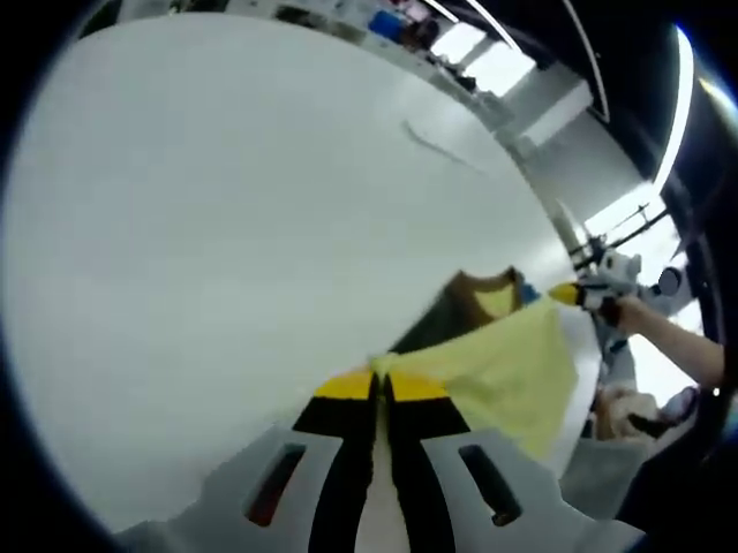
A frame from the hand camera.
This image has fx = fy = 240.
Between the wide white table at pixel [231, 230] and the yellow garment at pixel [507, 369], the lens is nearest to the wide white table.
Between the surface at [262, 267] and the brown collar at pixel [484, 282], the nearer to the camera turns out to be the surface at [262, 267].
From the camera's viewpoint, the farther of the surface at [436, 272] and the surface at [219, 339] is the surface at [436, 272].
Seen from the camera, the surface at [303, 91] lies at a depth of 23 centimetres.
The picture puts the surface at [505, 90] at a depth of 338 centimetres.
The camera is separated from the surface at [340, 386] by 10 centimetres.
